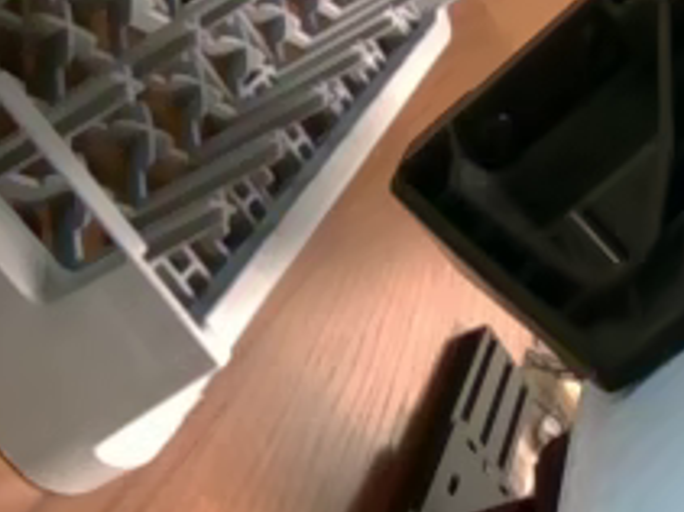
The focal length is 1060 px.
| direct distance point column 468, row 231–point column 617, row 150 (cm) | 2.5 |
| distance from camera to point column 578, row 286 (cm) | 13.0 |
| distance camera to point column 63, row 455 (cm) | 39.2 |
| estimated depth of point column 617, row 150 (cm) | 15.2 |
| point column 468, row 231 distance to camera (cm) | 15.2 |
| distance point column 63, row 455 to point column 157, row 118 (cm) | 17.9 |
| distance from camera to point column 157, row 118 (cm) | 51.1 |
